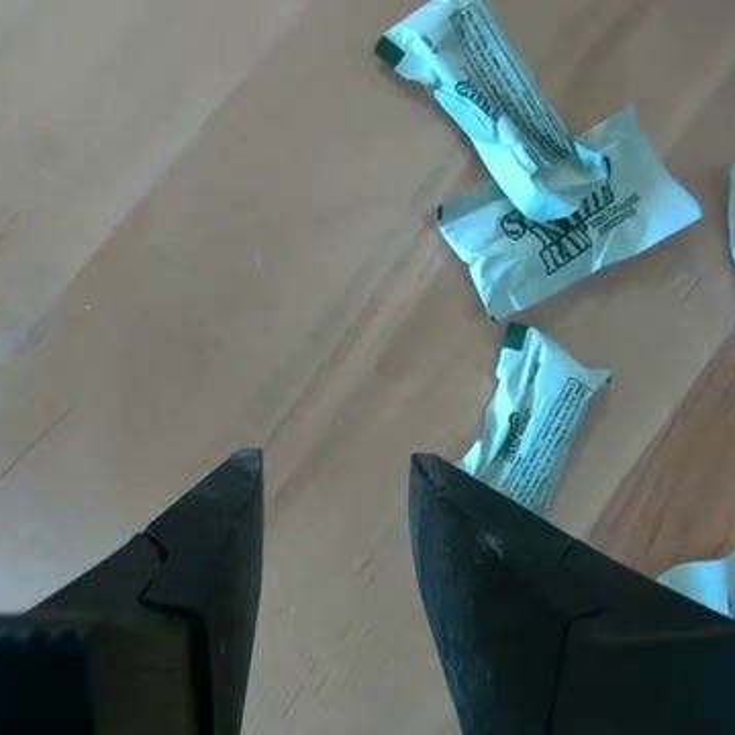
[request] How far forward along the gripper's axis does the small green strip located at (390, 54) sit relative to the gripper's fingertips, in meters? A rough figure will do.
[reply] ~0.07m.
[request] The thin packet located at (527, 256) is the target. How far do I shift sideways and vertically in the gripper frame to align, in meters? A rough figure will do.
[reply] 0.05m to the right / 0.03m up.
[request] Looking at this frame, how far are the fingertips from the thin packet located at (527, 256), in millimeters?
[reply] ~77mm.
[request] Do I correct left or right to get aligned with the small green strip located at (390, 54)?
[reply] Right.
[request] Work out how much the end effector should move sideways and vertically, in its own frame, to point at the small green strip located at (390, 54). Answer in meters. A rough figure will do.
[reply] 0.01m to the right / 0.07m up.
